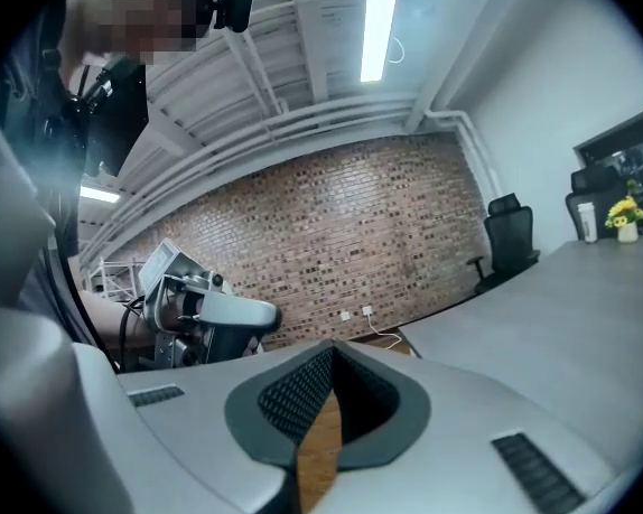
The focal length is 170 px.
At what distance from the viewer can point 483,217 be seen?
1.603 m

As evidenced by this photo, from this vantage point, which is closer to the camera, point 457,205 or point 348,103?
point 348,103

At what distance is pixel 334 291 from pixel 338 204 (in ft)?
3.152

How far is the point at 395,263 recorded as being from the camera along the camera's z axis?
1.732m

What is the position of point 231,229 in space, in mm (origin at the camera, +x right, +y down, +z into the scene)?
(-1105, -337, 1928)

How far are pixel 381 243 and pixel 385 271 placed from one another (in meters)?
0.309

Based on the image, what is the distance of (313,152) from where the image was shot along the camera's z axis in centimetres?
184.3

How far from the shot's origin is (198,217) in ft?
6.510

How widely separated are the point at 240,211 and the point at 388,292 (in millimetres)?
1970

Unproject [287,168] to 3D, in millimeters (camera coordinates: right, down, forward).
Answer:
(-420, -1060, 1872)

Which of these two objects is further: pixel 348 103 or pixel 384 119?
pixel 384 119

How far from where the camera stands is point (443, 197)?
1.673 m

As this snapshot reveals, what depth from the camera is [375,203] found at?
176.2 cm

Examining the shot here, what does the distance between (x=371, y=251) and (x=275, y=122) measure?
167.8 cm

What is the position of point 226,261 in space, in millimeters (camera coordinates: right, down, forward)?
(-1154, 57, 1924)

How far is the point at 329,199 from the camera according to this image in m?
1.814

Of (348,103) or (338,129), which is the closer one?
(348,103)

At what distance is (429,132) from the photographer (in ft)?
5.467

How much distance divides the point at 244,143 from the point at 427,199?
2.155m

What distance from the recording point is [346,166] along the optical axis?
70.84 inches

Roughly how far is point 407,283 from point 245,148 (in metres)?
2.388
